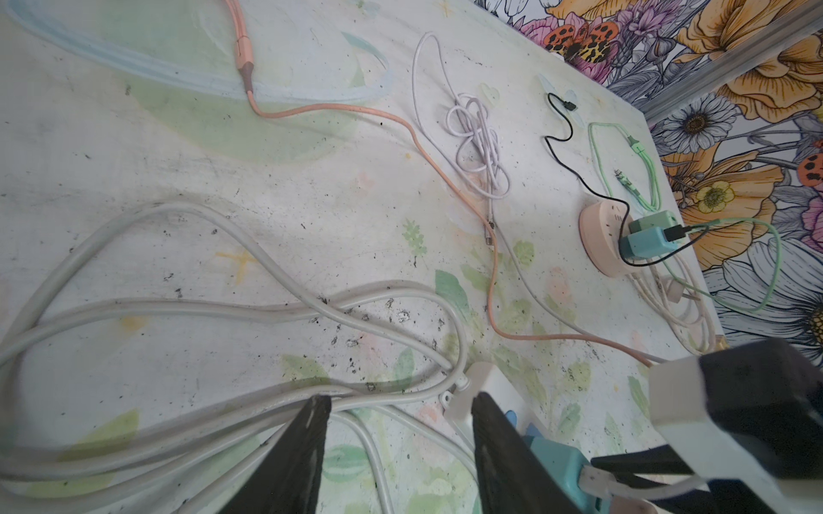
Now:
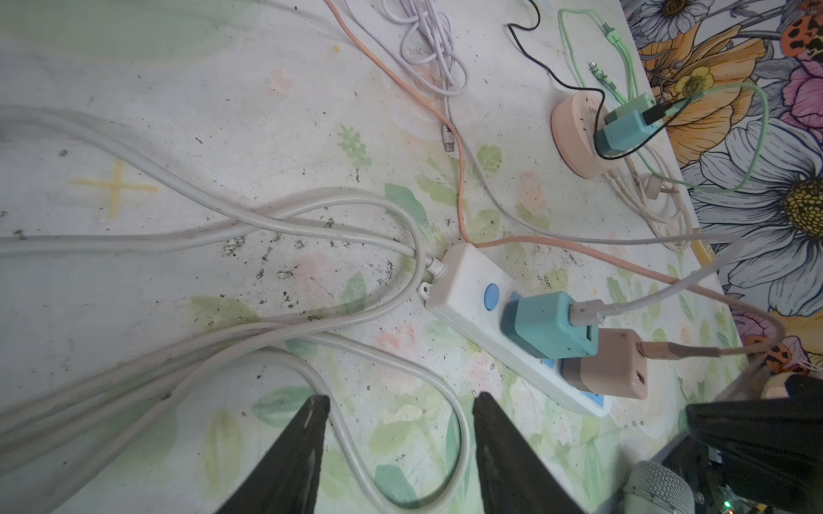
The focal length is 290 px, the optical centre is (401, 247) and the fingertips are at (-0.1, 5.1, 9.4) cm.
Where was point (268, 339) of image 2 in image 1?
[336, 405]
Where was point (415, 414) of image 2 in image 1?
[446, 490]
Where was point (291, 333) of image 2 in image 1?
[354, 403]
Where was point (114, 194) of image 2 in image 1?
[241, 265]
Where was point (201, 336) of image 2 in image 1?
[287, 392]
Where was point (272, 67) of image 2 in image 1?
[360, 170]
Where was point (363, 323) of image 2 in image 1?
[409, 401]
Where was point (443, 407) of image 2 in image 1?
[471, 487]
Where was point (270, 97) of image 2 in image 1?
[356, 194]
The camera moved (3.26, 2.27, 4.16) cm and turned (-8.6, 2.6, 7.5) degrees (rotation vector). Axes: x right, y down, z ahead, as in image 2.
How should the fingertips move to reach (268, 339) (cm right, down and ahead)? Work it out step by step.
In image 1: (336, 405)
Lens distortion: small
Without the rotation = (336, 405) rotated by (8.6, -2.6, -7.5) degrees = (344, 361)
Disparity in x = 344 - 268 = 76 px
Pixels from centre = 344 - 401 = -57 px
Depth = (focal length * move right - pixels from centre * move ahead) / disparity = (290 * 3.26 - (-57) * 4.16) / 76 = (945.4 - (-237.12)) / 76 = 1182.52 / 76 = 15.6 cm
Right of the camera ≈ -7.1 cm
Down from the camera ≈ 4.6 cm
From the fingertips = (right, down, depth) - fingertips = (-7.1, 4.6, 15.6) - (-0.1, 5.1, 9.4) = (-7.0, -0.5, 6.2) cm
Would closing now pinch that exact spot? no
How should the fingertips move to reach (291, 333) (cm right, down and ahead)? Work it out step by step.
In image 1: (354, 403)
Lens distortion: small
Without the rotation = (354, 403) rotated by (8.6, -2.6, -7.5) degrees = (361, 357)
Disparity in x = 361 - 291 = 70 px
Pixels from centre = 361 - 401 = -40 px
Depth = (focal length * move right - pixels from centre * move ahead) / disparity = (290 * 3.26 - (-40) * 4.16) / 70 = (945.4 - (-166.4)) / 70 = 1111.8 / 70 = 15.9 cm
Right of the camera ≈ -6.1 cm
Down from the camera ≈ 4.4 cm
From the fingertips = (right, down, depth) - fingertips = (-6.1, 4.4, 15.9) - (-0.1, 5.1, 9.4) = (-6.0, -0.7, 6.5) cm
Would closing now pinch that exact spot? no
